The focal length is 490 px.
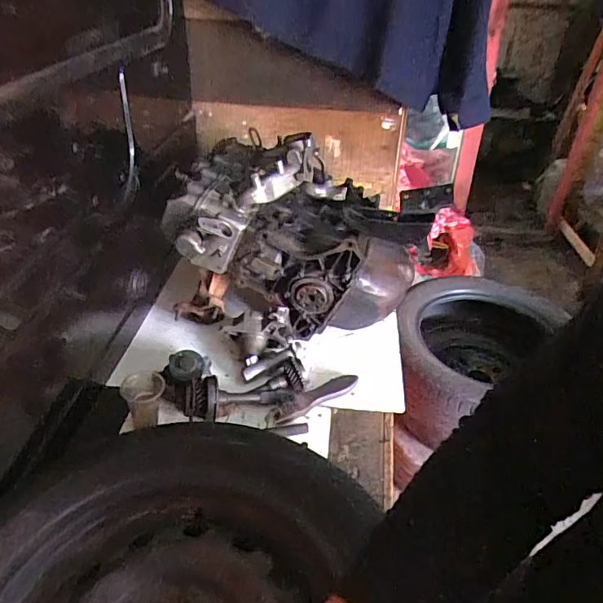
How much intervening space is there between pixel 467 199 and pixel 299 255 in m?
1.979

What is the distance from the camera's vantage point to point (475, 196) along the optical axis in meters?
2.715

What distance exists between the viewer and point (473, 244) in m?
2.275

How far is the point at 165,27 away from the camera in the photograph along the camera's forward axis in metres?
1.063

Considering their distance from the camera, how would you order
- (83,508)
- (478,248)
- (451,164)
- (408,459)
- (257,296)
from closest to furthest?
(83,508)
(257,296)
(408,459)
(478,248)
(451,164)

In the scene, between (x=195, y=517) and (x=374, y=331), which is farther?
(x=374, y=331)

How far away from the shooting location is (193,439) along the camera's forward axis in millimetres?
628

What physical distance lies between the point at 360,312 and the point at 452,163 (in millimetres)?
1840

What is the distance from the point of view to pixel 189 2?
1029 mm

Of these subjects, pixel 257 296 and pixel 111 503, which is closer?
pixel 111 503

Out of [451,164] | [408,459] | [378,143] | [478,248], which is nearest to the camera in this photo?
[378,143]

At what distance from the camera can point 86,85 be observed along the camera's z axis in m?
0.829

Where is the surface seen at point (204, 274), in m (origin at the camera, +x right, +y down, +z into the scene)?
(-0.200, -0.057, 1.012)

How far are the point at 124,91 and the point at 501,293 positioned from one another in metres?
1.174

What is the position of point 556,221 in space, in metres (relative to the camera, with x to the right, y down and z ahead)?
(1.205, -0.379, 2.303)

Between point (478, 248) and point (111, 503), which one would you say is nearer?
point (111, 503)

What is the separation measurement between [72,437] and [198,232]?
1.340 feet

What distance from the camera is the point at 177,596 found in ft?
1.759

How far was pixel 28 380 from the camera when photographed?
857 millimetres

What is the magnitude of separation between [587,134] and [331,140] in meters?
1.921

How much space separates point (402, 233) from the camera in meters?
0.990

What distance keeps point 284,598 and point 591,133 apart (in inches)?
105.53

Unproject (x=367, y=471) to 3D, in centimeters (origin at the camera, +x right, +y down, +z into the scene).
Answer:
(10.9, 27.9, 80.3)
